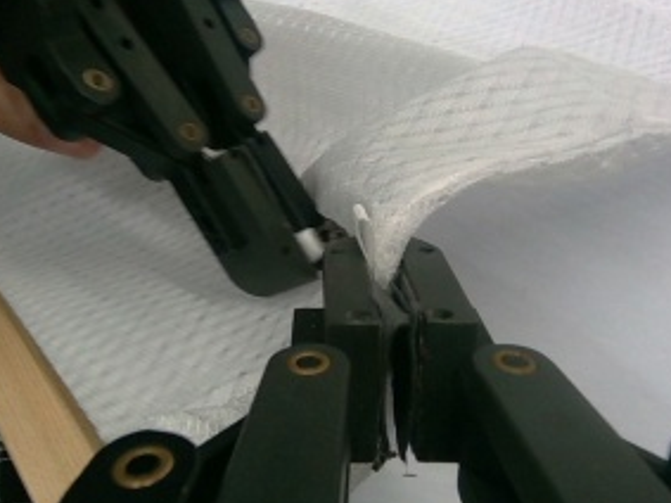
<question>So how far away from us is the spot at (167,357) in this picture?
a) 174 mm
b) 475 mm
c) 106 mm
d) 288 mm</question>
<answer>a</answer>
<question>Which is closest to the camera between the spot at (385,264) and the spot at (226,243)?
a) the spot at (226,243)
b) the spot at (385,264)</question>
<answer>b</answer>
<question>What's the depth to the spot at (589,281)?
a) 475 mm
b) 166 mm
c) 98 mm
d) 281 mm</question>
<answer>b</answer>
